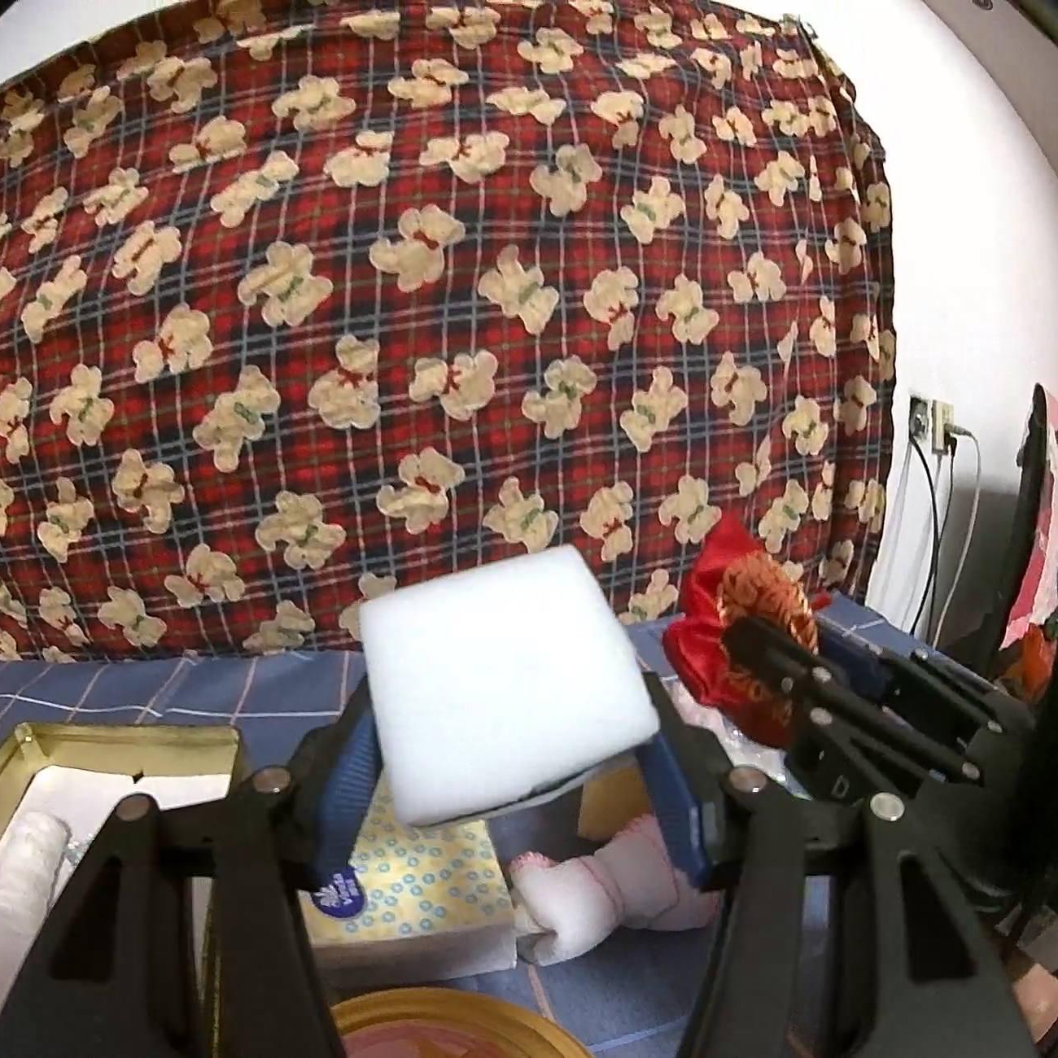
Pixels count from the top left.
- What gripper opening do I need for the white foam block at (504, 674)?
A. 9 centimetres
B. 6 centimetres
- B.
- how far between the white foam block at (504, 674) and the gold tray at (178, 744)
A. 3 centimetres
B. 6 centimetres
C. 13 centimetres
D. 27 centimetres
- D.
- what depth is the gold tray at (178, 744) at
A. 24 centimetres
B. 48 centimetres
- A.
